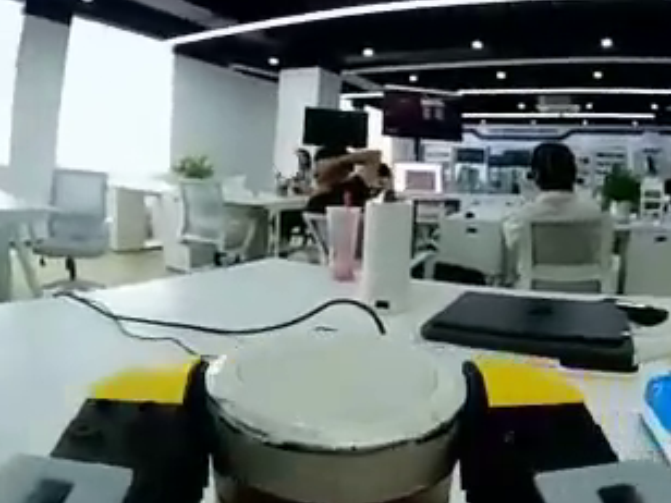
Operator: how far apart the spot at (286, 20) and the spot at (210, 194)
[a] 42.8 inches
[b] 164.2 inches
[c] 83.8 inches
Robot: [c]
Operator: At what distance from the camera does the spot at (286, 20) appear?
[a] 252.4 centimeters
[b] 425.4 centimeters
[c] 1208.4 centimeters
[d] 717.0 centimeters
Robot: [b]
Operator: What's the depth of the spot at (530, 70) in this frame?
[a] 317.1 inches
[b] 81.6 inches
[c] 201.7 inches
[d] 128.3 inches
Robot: [c]
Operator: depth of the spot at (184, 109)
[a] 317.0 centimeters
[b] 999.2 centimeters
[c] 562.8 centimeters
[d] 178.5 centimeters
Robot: [c]
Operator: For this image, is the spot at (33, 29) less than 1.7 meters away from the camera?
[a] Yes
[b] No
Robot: [b]
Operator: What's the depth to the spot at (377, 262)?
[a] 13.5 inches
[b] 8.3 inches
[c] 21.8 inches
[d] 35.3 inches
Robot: [d]
